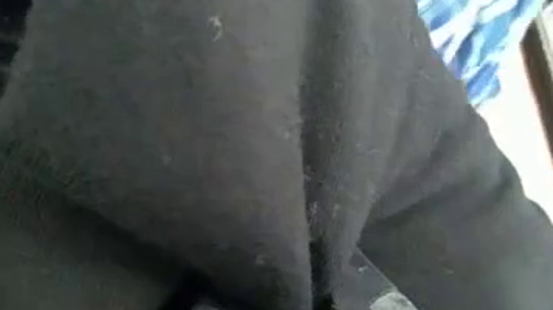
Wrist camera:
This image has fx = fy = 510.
In this image, is pixel column 179, row 103 over 1 inch away from the camera?
Answer:
Yes
Pixel column 399, row 216 — depth? No need to be exact.
Answer:
Roughly 5 inches from the viewpoint.
Determine whether pixel column 552, row 45 or pixel column 345, row 188 is closer to the camera.
Answer:
Pixel column 345, row 188 is closest.
Out of pixel column 499, row 254 and pixel column 294, row 292, which is closer in?
Answer:
Pixel column 294, row 292 sits closer.
Checking: how far is pixel column 347, row 293 from my camera right now? No need to be exact.
Answer:
About 3 inches.
Tell me the distance between pixel column 294, row 292 and pixel column 552, row 45. No need to be exact.
Answer:
I'd say 19 inches.
What is the direct line distance between pixel column 345, row 188 and pixel column 399, row 216? No need to be exact.
Answer:
approx 2 inches
